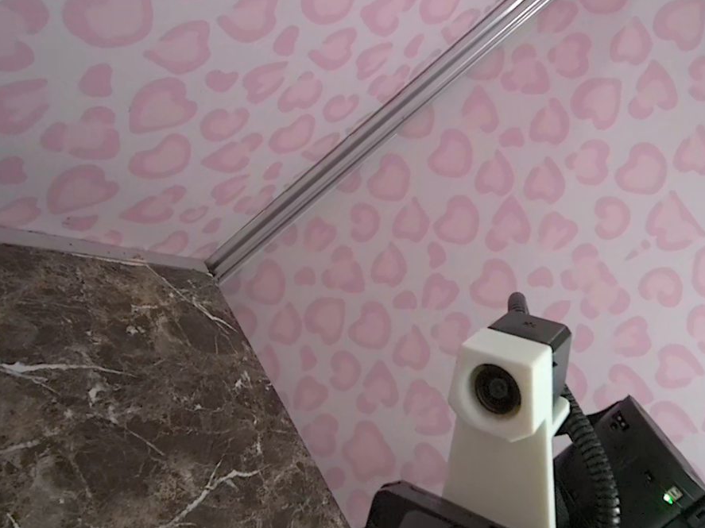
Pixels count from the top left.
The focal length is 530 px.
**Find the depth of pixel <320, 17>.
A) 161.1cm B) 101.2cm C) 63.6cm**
C

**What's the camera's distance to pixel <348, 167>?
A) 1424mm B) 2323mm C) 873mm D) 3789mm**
C

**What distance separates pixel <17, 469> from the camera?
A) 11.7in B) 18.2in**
B

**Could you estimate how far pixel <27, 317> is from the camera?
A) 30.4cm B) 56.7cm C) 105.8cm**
B

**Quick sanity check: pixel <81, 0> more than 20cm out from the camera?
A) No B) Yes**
B

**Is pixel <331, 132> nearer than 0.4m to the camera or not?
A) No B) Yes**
A

